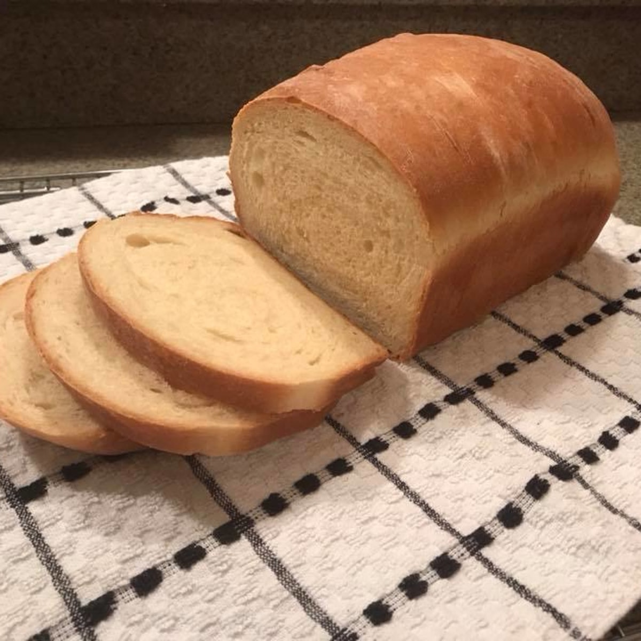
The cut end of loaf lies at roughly 21 in from the camera.
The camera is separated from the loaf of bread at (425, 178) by 19 in.
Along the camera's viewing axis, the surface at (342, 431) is 19 in out.
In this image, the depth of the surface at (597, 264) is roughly 24 in.
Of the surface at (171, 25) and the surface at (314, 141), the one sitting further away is the surface at (171, 25).
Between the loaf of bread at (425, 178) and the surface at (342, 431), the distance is 4 in.
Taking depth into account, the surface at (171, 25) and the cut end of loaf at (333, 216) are 10 in apart.
